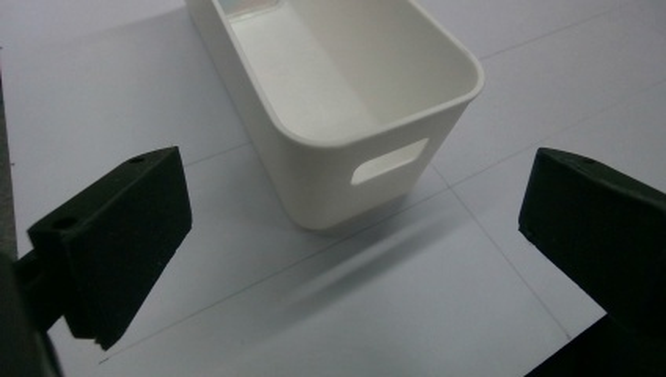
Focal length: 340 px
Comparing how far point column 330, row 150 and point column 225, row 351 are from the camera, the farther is point column 225, row 351.
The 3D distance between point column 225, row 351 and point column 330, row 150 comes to 12.1 cm.
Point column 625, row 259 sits 6.5 cm from the camera.
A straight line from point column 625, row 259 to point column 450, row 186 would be 16.9 cm long.
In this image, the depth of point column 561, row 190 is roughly 7.8 cm.
